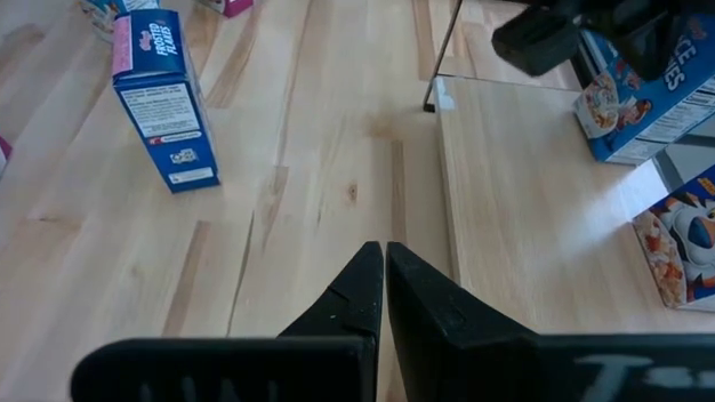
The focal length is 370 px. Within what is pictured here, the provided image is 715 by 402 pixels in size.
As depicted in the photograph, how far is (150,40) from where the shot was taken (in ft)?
0.761

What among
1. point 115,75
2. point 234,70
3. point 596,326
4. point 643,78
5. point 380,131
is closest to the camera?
point 115,75

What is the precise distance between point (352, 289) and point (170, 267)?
0.252 meters

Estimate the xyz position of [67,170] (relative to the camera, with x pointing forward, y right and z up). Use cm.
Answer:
(31.4, -24.9, 2.6)

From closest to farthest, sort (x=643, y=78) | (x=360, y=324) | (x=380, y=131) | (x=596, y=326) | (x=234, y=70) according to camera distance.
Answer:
(x=360, y=324)
(x=596, y=326)
(x=643, y=78)
(x=380, y=131)
(x=234, y=70)

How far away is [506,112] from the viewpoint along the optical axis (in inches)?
13.79

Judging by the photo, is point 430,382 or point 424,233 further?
point 424,233

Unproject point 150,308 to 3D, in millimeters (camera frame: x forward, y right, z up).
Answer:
(263, -148, -77)

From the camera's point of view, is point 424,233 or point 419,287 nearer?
point 419,287

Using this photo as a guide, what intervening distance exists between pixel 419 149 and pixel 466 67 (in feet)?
0.506

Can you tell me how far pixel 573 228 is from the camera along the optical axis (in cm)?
28.7

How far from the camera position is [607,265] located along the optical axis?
27.2 centimetres

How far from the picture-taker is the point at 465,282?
9.95 inches

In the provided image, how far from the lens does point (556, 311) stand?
0.249m

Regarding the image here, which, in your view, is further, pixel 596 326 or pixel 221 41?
pixel 221 41

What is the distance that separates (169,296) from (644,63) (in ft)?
1.240

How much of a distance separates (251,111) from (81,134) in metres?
0.155

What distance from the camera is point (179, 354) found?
0.113 ft

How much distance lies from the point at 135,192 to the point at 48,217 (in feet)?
0.212

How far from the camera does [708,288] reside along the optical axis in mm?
232

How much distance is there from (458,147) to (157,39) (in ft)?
0.782

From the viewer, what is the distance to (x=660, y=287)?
26.4cm

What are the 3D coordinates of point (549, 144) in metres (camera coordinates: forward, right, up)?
(0.333, 0.173, 0.051)
